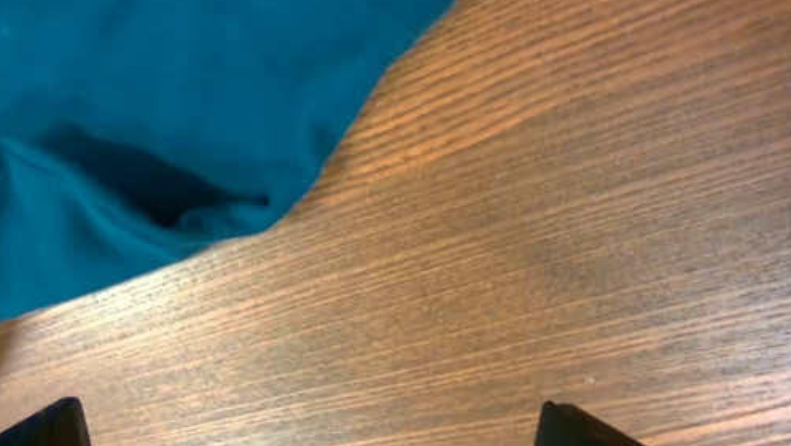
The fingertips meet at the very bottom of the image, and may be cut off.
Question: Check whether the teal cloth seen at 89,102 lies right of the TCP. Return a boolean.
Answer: false

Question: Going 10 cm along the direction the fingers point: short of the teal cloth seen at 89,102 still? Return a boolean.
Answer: true

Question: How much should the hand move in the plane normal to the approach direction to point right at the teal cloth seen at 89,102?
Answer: 9.5 cm left / 3.4 cm up

